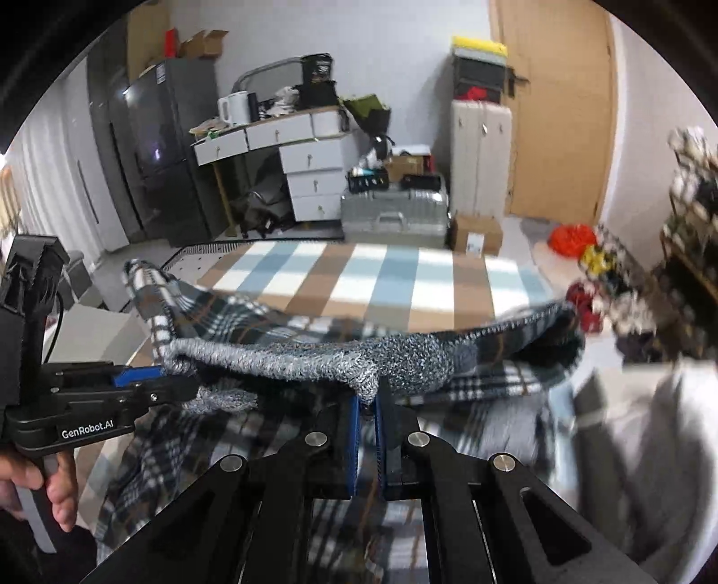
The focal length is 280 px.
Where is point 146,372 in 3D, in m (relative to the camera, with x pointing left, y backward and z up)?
(0.190, -0.177, -0.052)

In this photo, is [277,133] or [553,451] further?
[277,133]

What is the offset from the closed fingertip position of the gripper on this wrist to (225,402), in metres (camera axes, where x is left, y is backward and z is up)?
(0.104, -0.044, -0.029)

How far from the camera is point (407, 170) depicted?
110.6 cm

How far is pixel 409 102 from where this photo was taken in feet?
4.10

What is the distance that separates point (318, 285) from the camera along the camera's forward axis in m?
0.44

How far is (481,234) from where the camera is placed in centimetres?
110.1

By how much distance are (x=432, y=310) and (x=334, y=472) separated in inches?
13.16

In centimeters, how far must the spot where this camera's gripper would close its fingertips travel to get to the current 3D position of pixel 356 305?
27.3

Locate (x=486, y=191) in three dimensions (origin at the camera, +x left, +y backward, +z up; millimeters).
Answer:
(-548, -1117, 559)

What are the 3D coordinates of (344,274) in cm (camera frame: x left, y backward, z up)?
(3.9, -45.7, 6.2)

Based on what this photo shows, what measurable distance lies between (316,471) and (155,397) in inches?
6.87

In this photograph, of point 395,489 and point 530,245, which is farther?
point 530,245

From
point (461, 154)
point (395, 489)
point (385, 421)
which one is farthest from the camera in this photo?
point (461, 154)

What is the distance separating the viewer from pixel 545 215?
1.54 metres

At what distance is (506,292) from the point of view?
1.327ft

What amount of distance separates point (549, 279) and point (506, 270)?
87.7 centimetres

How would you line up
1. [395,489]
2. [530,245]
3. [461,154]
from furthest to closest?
[530,245] → [461,154] → [395,489]

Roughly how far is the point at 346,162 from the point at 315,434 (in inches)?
54.85

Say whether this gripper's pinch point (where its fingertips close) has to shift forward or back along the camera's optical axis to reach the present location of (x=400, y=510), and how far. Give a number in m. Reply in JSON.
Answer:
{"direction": "forward", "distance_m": 0.061}

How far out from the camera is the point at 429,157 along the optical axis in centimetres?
118.1

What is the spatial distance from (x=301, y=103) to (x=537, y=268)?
1.42 m

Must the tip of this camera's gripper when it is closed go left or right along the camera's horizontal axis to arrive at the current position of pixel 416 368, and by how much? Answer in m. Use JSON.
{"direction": "right", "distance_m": 0.025}

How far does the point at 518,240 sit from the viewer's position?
1.36m

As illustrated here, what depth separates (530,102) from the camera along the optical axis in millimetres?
1065

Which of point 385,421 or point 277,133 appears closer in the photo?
point 385,421

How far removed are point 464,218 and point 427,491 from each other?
1.29m
